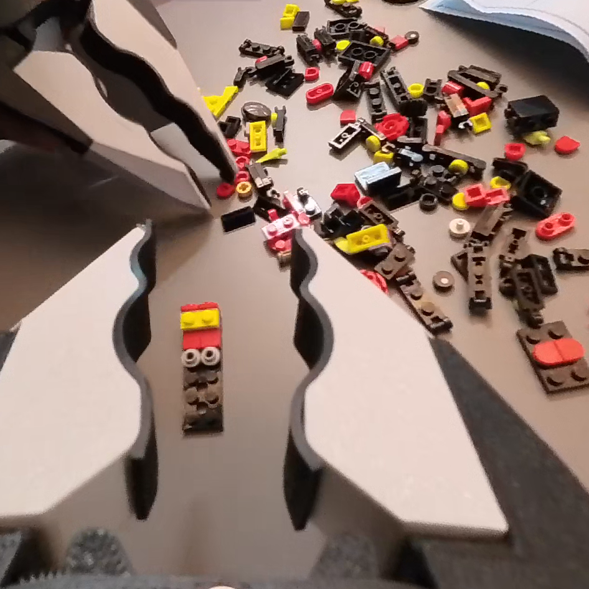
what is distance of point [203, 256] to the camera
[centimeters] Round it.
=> 23 centimeters
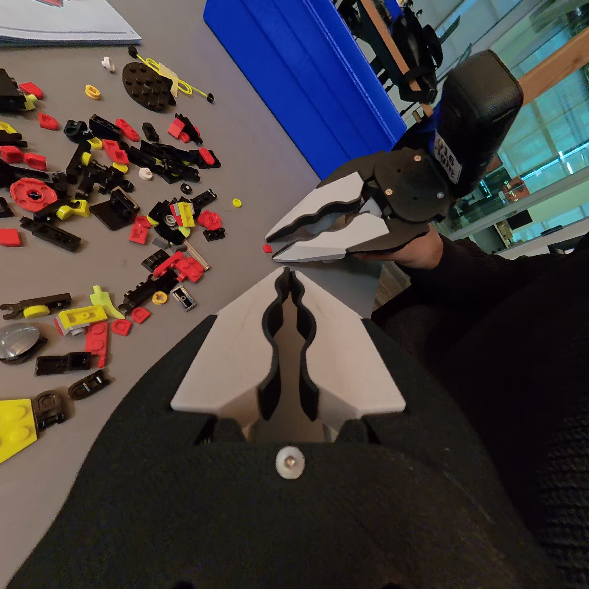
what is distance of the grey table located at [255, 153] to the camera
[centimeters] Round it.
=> 28 centimeters
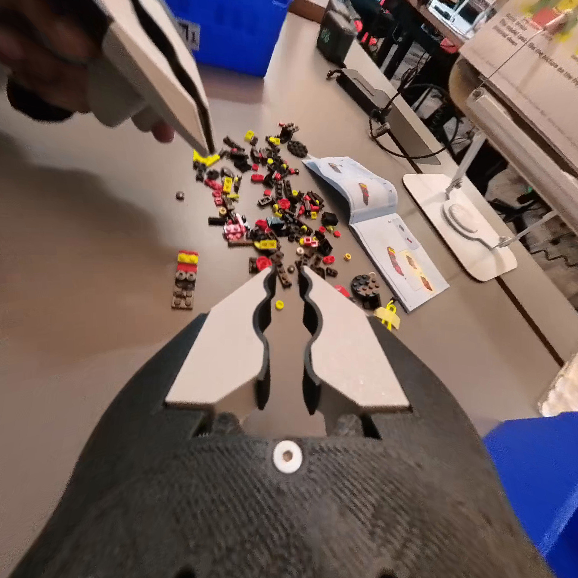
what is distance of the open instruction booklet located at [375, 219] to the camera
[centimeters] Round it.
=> 35 centimeters
